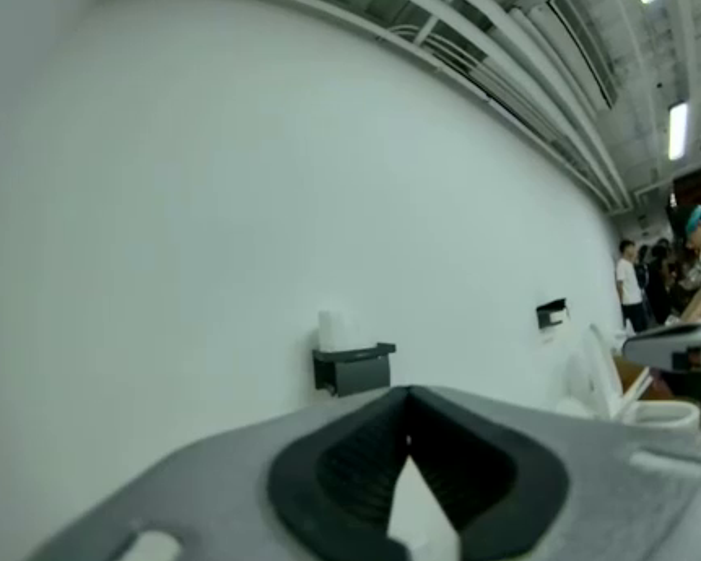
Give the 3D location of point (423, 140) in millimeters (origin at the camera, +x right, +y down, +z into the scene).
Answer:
(338, -686, 1049)

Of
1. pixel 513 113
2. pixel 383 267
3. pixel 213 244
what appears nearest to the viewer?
pixel 213 244

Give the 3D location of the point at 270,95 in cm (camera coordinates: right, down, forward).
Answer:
(-31.8, -66.9, 76.5)

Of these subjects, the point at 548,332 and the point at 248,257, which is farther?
the point at 548,332

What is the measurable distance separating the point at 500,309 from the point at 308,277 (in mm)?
910

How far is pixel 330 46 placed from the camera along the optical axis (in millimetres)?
940

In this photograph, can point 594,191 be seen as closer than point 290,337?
No

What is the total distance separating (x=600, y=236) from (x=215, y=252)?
4325 mm

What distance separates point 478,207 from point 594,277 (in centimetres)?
212.8

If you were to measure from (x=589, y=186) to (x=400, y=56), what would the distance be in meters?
3.187

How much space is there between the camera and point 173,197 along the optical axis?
0.586 meters

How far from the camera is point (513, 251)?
118.7 cm

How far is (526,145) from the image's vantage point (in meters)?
1.672

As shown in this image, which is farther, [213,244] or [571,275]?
[571,275]

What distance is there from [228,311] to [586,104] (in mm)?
2951

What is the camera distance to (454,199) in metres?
1.049

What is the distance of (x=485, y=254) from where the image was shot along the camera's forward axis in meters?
1.066

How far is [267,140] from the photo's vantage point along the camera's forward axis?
73.1cm

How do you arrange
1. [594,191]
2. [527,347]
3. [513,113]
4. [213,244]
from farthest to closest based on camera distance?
[594,191] → [513,113] → [527,347] → [213,244]

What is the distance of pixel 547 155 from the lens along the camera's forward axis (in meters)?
1.894

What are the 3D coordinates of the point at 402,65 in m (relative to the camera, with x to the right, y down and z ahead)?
(0.257, -1.273, 1.132)

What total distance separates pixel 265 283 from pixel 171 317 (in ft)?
0.814

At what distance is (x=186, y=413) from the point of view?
0.513 meters
